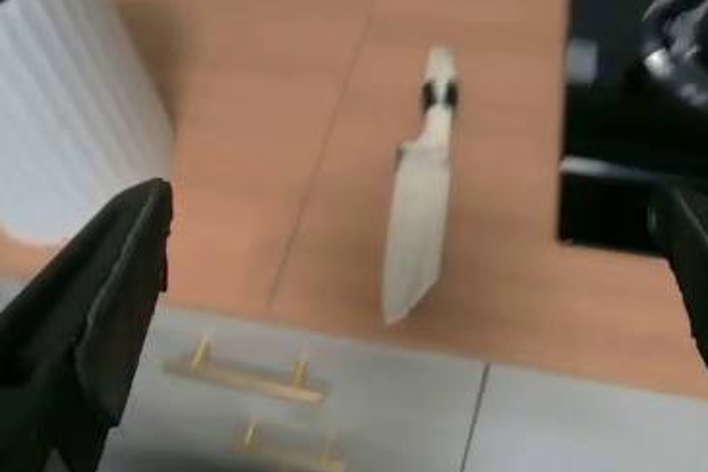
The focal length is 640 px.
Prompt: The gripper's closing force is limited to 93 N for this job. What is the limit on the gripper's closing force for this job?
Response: The gripper's closing force is limited to 93 N.

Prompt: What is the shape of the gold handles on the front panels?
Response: Straight, slender bars

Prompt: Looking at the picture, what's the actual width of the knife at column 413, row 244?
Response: approx. 4 cm

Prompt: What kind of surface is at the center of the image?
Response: A wooden countertop

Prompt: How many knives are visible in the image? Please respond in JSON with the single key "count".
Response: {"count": 1}

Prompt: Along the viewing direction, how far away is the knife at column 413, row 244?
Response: approx. 45 cm

